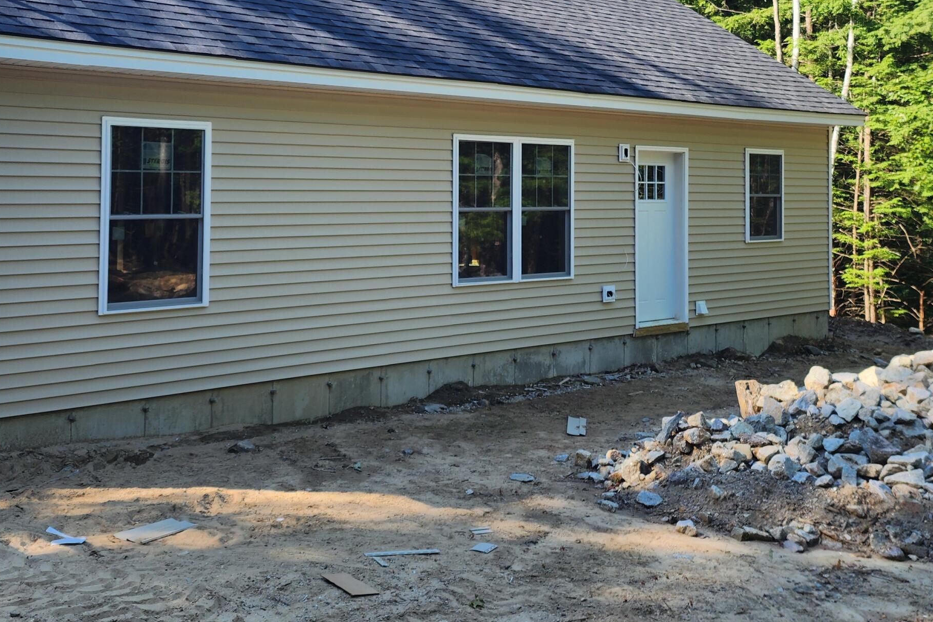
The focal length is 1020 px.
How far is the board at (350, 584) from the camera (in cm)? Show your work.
Endpoints: (325, 572), (372, 596)
Actual size ≈ 26.5 cm
Size in pixels = √((372 − 325)² + (596 − 572)²) = 53 px
Distance from the camera = focal length × actual size ÷ size in pixels = 1020 × 26.5 ÷ 53 = 510.0 cm
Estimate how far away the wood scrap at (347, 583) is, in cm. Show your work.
Endpoints: (325, 572), (372, 596)
Actual size ≈ 26.4 cm
Size in pixels = √((372 − 325)² + (596 − 572)²) = 53 px
Distance from the camera = focal length × actual size ÷ size in pixels = 1020 × 26.4 ÷ 53 = 508.1 cm
